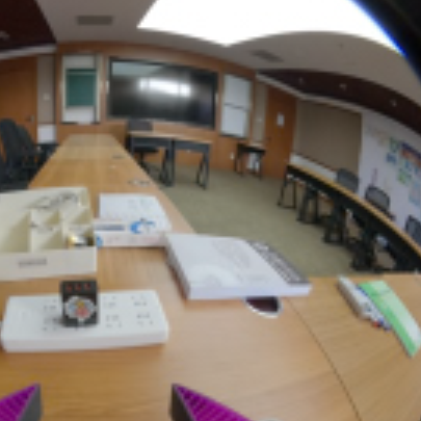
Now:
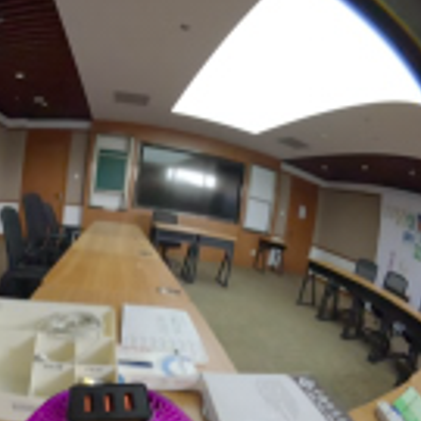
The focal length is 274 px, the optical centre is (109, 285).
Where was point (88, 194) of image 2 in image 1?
[60, 112]
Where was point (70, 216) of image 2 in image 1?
[44, 135]
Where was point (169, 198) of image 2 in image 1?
[143, 107]
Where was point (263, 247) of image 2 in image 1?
[241, 151]
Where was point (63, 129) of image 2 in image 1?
[28, 56]
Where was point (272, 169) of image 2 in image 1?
[247, 79]
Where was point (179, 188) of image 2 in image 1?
[152, 98]
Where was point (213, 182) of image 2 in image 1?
[188, 90]
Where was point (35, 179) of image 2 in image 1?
[6, 106]
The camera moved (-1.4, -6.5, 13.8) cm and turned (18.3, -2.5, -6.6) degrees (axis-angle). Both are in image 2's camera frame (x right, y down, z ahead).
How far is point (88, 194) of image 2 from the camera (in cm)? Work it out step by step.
Same point in image 1: (60, 112)
Lens distortion: too large to triangulate
Depth by eye ≈ 515.0 cm
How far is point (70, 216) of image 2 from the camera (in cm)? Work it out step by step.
Same point in image 1: (44, 135)
Lens distortion: too large to triangulate
Depth by eye ≈ 533.2 cm
